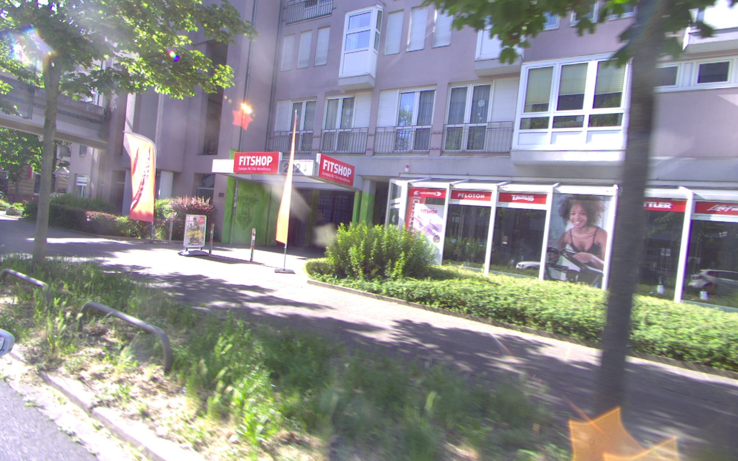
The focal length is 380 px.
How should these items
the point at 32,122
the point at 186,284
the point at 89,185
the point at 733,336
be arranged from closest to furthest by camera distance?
the point at 733,336 → the point at 186,284 → the point at 32,122 → the point at 89,185

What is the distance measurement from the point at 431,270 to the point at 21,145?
35.6 meters

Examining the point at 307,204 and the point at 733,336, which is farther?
the point at 307,204

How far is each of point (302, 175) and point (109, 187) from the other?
1444 centimetres

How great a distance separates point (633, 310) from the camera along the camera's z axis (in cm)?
172

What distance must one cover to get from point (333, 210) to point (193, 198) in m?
7.45

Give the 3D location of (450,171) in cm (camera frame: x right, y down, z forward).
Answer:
(265, -222, 1261)

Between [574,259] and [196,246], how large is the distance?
10.1m

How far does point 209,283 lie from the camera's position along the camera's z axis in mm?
7184

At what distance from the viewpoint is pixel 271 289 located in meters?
7.20

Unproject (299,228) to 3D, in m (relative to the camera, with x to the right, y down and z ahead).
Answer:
(-3.59, -0.60, 19.18)

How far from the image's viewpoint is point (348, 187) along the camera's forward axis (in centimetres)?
1379

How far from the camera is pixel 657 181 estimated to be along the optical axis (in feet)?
5.76

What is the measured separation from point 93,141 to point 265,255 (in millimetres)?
15099

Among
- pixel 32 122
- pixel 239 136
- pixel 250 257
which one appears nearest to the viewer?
pixel 250 257

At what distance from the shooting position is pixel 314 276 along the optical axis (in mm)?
8319

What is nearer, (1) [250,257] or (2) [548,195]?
(2) [548,195]

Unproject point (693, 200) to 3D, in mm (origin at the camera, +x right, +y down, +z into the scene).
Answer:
(6854, -829, 8056)

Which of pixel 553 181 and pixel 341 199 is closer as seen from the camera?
pixel 553 181

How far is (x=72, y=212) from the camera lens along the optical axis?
13.7 m

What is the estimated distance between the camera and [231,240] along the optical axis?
621 inches

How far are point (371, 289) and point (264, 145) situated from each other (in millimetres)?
11708

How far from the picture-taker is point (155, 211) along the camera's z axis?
621 inches
